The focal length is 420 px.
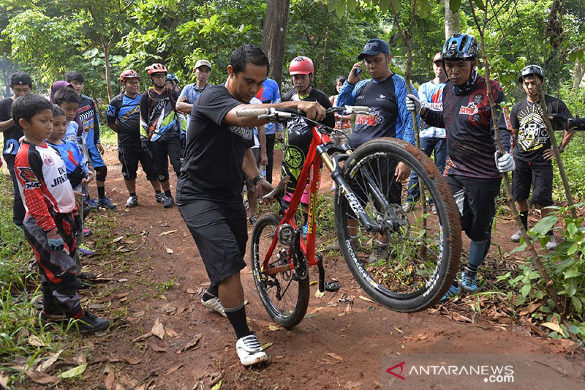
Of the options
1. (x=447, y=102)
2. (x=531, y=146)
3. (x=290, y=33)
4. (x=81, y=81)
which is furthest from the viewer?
(x=290, y=33)

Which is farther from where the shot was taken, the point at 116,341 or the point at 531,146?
the point at 531,146

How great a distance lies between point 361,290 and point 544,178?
298 centimetres

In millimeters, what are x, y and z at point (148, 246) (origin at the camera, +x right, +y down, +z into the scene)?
(-1963, 703, 5676)

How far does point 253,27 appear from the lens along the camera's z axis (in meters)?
10.8

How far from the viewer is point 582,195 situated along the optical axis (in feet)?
23.4

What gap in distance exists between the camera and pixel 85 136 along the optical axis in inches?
270

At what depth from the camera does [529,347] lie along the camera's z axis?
292cm

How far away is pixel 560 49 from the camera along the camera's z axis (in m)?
3.81

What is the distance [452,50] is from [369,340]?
252cm

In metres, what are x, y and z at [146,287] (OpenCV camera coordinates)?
(-1.59, 1.01, 4.50)

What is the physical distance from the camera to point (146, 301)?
4.22 meters

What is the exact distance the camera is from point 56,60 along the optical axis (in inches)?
638

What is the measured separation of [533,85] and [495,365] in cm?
368

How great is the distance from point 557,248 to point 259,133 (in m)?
4.14

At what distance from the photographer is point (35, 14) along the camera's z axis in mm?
14398

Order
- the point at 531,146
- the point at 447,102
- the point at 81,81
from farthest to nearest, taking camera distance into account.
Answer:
the point at 81,81
the point at 531,146
the point at 447,102

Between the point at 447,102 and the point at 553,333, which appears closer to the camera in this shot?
the point at 553,333

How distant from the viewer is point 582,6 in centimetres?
431

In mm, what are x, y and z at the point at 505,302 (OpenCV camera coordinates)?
(1858, 941, 3617)

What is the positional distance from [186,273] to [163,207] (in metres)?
2.83

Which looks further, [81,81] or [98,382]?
[81,81]

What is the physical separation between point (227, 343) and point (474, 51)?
321 centimetres
